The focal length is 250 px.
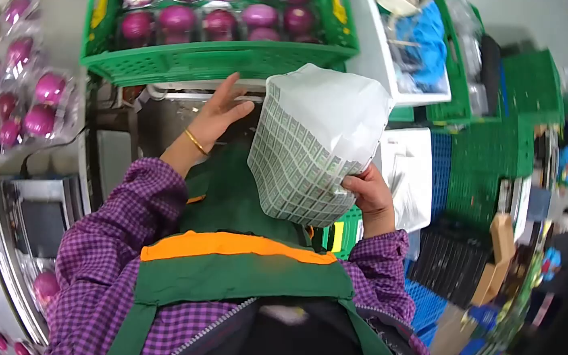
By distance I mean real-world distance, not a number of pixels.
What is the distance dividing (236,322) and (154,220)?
9.08 inches

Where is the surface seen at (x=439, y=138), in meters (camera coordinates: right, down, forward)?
(1.112, -0.236, 1.486)

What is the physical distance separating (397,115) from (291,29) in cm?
56.5

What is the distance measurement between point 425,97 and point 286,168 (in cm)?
53.0

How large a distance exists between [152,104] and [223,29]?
850mm

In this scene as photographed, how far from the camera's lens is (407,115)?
0.892 metres

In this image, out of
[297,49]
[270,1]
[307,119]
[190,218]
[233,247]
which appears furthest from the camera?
[270,1]

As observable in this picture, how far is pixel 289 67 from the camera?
537mm

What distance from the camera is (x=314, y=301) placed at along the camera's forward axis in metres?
0.216

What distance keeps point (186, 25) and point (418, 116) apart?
3.953 ft

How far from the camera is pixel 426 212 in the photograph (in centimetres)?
97.6

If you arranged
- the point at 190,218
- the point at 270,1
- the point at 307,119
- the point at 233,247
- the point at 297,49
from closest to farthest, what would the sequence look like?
the point at 233,247 < the point at 307,119 < the point at 190,218 < the point at 297,49 < the point at 270,1

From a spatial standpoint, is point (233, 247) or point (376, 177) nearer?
point (233, 247)

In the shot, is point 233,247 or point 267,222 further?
point 267,222

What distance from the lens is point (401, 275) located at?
0.384m

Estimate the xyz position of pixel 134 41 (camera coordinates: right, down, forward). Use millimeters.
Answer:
(-358, -326, 452)

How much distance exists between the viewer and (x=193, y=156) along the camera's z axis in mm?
373

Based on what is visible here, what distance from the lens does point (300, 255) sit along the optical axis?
0.268 meters

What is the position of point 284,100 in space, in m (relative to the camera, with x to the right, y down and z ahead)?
(0.002, -0.120, 0.378)

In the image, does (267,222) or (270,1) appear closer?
(267,222)

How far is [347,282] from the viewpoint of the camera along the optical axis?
0.236 meters

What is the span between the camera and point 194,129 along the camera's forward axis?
1.181ft

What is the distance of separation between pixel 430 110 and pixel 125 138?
120.0 cm
